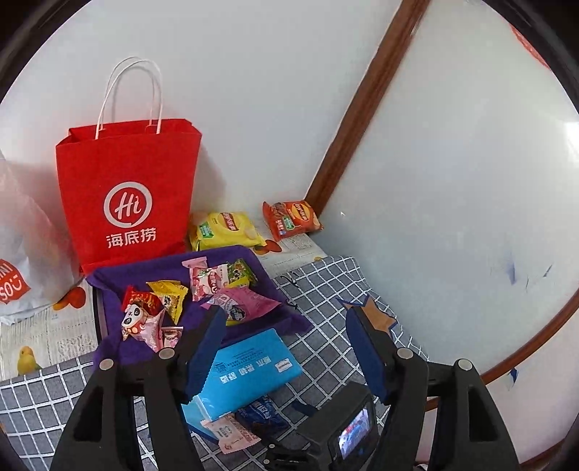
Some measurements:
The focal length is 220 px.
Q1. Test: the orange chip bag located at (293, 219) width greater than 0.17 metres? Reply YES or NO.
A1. NO.

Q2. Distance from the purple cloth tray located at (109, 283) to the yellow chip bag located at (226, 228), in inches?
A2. 11.4 inches.

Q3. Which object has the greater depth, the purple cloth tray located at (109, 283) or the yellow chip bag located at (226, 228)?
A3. The yellow chip bag.

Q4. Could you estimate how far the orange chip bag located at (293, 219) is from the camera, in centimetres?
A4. 64.9 centimetres.

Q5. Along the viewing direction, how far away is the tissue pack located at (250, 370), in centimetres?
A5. 26.9 centimetres.

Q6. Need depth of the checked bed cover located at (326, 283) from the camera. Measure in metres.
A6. 0.543 metres.

